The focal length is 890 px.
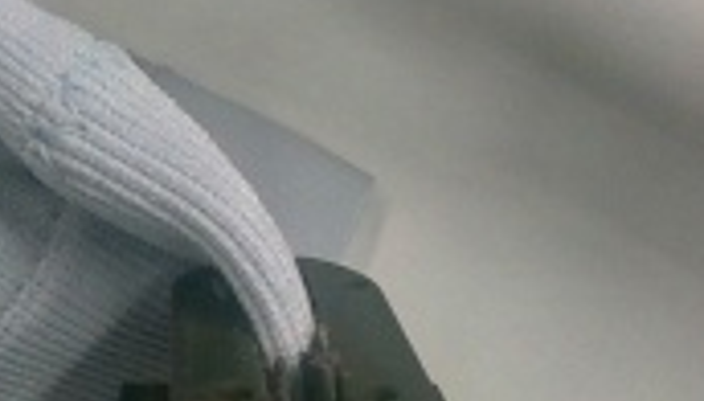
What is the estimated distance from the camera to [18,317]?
0.502ft

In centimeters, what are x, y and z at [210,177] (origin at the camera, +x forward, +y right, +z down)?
(11.0, -1.8, -0.3)

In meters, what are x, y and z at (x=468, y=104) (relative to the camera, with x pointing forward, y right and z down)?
(0.244, 0.029, -0.024)

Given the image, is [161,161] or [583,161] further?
[583,161]

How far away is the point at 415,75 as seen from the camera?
0.793ft

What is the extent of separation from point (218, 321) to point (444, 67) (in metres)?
0.156

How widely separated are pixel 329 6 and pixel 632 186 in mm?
92

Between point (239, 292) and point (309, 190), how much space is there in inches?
4.29

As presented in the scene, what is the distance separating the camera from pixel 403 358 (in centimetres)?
9.5

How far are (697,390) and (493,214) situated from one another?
2.57 inches

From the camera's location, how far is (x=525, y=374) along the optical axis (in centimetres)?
21.6

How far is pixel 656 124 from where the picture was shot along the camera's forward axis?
10.32 inches

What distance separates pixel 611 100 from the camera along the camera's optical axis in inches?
10.25

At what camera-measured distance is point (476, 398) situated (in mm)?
209

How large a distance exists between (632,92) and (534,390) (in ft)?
0.307

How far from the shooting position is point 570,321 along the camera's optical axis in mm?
227

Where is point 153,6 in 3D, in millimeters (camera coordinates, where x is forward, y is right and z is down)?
(224, -50, -48)

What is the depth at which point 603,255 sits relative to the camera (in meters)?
0.238

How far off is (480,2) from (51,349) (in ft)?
0.523
